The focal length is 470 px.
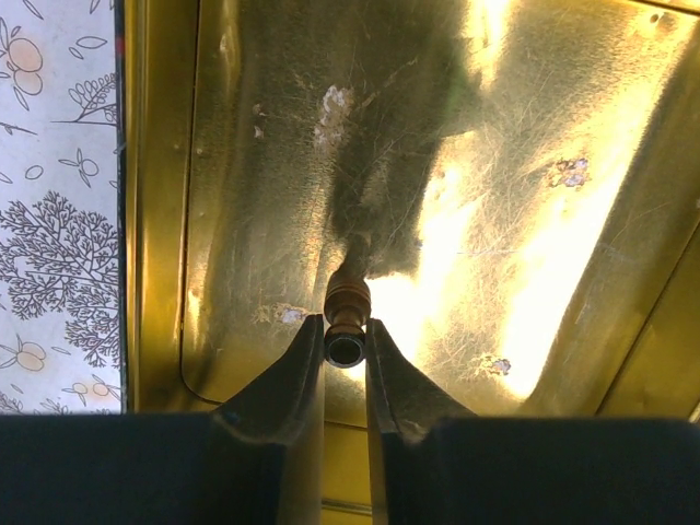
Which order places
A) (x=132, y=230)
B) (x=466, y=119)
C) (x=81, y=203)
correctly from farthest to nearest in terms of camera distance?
1. (x=81, y=203)
2. (x=466, y=119)
3. (x=132, y=230)

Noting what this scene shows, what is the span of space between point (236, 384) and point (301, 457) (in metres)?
0.133

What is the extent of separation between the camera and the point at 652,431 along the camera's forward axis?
33mm

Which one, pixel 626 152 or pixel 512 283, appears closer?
pixel 626 152

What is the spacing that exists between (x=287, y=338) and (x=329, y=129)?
0.079 meters

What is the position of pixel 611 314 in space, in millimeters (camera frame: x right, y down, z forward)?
(95, 19, 168)

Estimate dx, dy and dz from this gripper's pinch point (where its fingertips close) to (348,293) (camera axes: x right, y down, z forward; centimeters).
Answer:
(0.0, -1.0, 1.3)

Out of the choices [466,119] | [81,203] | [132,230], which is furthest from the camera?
[81,203]

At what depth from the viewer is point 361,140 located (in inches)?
5.81

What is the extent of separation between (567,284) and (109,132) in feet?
0.536

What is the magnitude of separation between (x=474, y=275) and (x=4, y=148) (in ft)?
0.541

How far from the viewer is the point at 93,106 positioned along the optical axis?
151 mm

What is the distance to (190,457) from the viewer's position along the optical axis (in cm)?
3.2

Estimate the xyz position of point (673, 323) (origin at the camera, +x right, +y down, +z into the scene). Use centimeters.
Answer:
(10.5, 2.0, 15.0)

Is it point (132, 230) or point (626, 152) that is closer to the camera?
point (132, 230)

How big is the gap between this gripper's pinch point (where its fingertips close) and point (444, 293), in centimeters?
4.0

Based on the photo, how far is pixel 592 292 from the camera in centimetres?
16.5

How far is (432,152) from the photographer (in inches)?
5.84

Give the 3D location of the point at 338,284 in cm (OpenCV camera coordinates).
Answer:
(-0.4, 0.8, 16.8)

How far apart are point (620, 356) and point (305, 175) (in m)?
0.130

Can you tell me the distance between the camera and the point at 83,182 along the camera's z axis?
0.161m

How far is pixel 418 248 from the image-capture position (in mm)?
162

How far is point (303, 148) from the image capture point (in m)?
0.149

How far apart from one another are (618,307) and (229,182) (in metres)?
0.143

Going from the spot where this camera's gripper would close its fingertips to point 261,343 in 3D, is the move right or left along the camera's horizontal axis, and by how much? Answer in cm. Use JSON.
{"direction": "left", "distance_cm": 3.3}

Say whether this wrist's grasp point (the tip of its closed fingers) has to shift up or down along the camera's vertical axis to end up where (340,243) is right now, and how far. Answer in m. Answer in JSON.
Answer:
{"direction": "up", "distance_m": 0.027}

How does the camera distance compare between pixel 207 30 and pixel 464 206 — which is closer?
pixel 207 30
